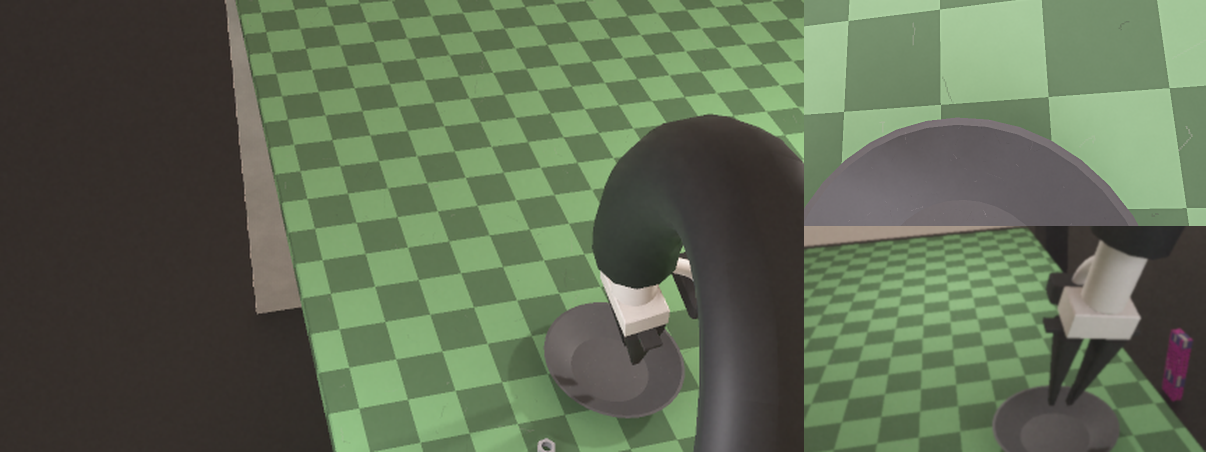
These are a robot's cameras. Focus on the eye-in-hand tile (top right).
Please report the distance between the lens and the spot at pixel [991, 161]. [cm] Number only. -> 14.4
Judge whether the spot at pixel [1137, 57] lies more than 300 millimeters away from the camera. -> No.
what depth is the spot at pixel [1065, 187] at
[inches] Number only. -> 5.4
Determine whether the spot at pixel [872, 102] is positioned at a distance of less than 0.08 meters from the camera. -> No.
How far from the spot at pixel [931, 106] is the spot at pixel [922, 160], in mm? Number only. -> 33
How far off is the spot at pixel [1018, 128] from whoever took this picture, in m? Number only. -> 0.137
